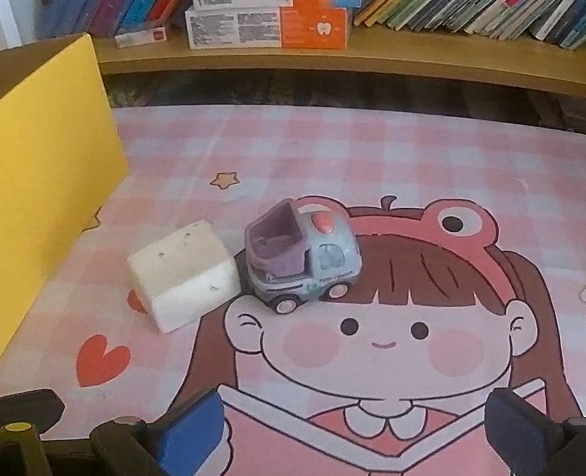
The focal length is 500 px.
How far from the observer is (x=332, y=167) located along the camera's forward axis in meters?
0.356

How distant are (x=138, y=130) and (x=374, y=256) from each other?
0.814 feet

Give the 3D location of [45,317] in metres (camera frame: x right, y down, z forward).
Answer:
(-0.154, 0.045, 0.279)

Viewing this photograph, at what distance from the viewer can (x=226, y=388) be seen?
238 mm

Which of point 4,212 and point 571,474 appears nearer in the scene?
point 571,474

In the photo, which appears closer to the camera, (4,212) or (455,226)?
(4,212)

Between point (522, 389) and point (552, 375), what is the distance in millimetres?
20

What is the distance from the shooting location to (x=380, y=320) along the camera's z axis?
260 mm

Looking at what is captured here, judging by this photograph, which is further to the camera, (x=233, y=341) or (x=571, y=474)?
(x=233, y=341)

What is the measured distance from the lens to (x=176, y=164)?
376 mm

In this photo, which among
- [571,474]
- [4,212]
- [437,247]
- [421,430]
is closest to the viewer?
[571,474]

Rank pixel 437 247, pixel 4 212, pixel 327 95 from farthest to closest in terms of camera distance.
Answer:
pixel 327 95 → pixel 437 247 → pixel 4 212

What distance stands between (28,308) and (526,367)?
0.961 ft

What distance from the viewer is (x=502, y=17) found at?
41.3 centimetres

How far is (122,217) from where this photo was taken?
1.107 ft

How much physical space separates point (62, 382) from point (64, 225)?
111 millimetres

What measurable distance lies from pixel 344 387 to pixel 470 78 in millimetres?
294

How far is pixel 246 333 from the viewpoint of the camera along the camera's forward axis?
0.855 ft

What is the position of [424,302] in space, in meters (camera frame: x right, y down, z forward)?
(0.071, 0.035, 0.265)

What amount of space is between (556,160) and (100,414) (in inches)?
14.15

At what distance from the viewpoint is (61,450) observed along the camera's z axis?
0.269 feet

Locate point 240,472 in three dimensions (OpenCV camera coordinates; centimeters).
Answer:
(-2.6, 10.4, 20.6)

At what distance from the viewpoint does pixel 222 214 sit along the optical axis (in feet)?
1.081
